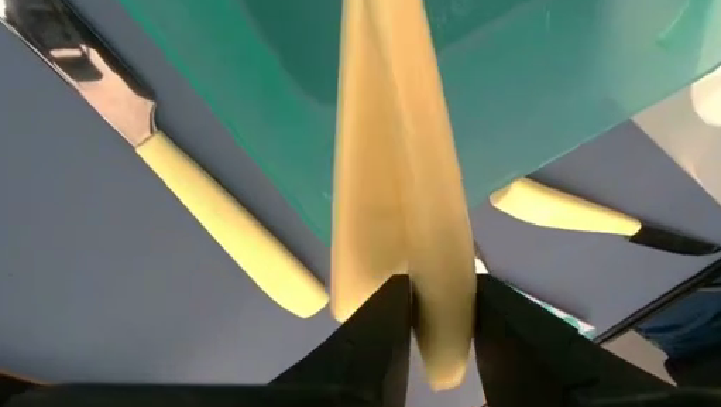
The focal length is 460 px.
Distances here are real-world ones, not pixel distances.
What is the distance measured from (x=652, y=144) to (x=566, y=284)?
106 millimetres

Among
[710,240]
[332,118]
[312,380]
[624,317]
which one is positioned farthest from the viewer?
[624,317]

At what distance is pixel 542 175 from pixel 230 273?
6.12 inches

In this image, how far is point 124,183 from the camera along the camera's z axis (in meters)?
0.171

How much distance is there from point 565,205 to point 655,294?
0.174 meters

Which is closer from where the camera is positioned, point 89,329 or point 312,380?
point 312,380

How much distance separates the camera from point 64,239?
180 millimetres

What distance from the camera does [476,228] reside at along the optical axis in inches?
9.12

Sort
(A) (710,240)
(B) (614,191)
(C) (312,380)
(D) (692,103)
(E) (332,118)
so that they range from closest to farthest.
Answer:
1. (C) (312,380)
2. (D) (692,103)
3. (E) (332,118)
4. (B) (614,191)
5. (A) (710,240)

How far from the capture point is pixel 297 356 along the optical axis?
0.869 ft

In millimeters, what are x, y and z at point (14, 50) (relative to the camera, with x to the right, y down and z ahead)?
(-98, -43, 138)

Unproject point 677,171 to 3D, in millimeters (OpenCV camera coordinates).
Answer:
(181, -18, 245)

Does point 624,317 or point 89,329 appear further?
point 624,317

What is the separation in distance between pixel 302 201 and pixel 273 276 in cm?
3.9

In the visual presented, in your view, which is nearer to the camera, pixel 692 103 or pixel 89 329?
pixel 692 103

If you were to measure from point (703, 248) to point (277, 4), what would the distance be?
32.1 cm

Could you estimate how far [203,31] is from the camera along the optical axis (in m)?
0.145

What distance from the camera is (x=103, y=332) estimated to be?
0.216 meters

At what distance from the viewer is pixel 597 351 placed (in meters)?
0.065

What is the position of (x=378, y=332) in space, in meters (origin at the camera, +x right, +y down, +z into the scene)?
(0.003, 0.021, 0.073)

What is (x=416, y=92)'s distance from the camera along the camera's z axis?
0.267 feet

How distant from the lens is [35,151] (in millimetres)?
157

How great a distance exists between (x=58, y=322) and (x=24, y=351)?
0.023m
